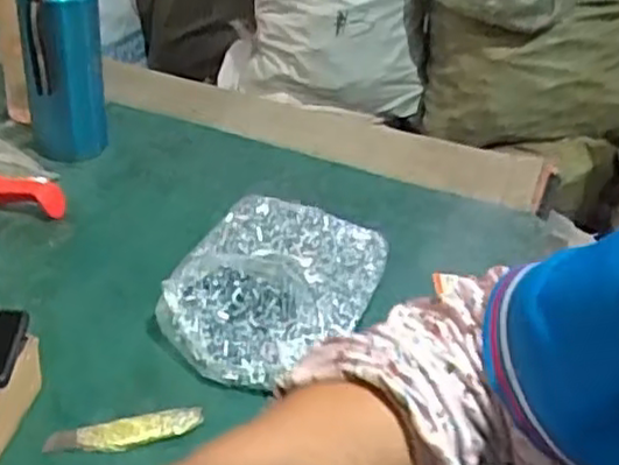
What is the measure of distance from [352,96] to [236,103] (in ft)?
2.906

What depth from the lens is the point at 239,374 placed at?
0.614 meters

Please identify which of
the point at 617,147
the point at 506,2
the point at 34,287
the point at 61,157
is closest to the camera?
the point at 34,287

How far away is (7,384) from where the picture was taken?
1.649 ft

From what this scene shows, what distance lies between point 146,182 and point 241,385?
423 millimetres

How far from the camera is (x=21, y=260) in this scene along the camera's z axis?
2.349 ft

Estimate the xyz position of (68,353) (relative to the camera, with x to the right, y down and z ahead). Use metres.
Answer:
(-0.188, 0.095, 0.619)

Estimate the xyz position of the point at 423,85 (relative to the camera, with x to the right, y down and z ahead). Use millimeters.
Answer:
(259, -334, 1887)

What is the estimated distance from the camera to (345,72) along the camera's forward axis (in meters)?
1.805

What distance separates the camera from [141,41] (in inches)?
68.96

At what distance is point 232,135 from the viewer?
99.8cm

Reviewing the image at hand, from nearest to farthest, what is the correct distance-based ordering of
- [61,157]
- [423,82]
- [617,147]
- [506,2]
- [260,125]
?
1. [61,157]
2. [260,125]
3. [506,2]
4. [617,147]
5. [423,82]

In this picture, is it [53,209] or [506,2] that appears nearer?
[53,209]

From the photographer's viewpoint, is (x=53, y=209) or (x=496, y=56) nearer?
(x=53, y=209)

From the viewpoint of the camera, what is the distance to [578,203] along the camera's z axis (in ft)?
5.443

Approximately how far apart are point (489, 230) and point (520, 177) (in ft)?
0.340

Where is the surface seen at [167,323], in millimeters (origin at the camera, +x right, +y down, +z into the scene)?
(-114, 73, 641)

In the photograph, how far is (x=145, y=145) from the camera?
0.961m

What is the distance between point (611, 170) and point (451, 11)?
441 millimetres

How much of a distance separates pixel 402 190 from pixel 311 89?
3.165ft

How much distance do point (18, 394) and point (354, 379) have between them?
273mm

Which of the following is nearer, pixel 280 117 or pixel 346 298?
pixel 346 298

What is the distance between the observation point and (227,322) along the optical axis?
2.238ft
